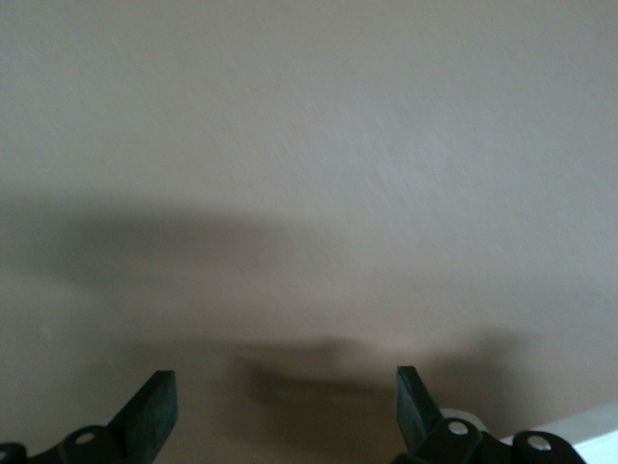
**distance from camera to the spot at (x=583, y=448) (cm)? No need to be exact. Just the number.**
17

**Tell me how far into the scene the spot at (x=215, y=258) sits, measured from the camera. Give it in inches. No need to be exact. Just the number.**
7

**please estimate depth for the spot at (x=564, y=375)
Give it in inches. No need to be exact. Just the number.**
8

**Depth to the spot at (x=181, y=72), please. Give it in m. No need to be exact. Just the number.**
0.16

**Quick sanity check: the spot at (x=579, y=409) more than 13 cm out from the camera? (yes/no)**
Yes.

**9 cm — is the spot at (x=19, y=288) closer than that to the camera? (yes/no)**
No.

